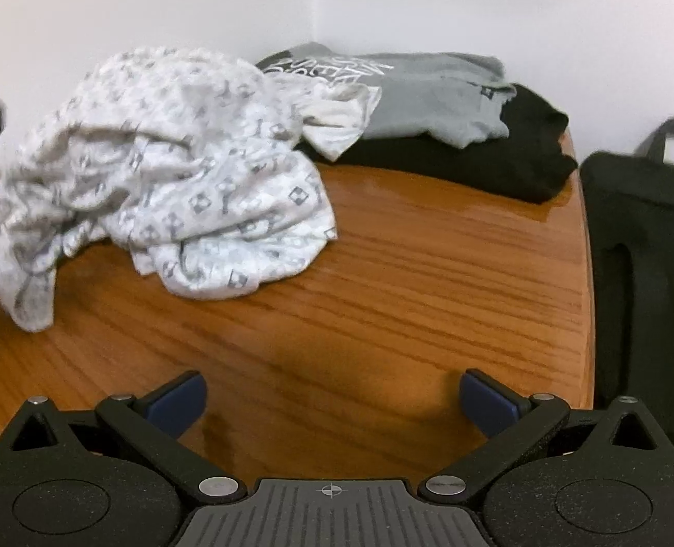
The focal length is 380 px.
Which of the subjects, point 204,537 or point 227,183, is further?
point 227,183

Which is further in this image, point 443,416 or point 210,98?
point 210,98

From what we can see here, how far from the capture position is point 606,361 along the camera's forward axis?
320mm

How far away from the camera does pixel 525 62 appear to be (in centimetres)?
46.7

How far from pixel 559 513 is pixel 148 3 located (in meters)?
0.486

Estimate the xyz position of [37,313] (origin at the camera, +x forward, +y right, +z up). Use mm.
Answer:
(206, -204, -26)

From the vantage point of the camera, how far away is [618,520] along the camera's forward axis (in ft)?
0.129

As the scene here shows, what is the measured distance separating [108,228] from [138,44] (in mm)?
243

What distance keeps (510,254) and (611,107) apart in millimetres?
440

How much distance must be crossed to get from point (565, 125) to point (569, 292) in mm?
316

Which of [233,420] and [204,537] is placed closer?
[204,537]

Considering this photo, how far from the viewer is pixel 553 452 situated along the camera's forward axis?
0.075 meters

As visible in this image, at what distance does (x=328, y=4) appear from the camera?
54.2cm

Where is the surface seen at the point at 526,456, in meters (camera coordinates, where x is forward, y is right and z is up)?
(0.065, 0.038, -0.037)

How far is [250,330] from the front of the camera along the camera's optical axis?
19.5cm

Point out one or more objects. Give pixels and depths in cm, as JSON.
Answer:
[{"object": "black bag", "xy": [661, 257], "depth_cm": 35.4}, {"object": "black garment", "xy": [506, 164], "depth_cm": 28.0}, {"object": "table", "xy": [403, 298], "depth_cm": 20.6}]

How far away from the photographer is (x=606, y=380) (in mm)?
311

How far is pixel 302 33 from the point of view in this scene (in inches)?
22.18
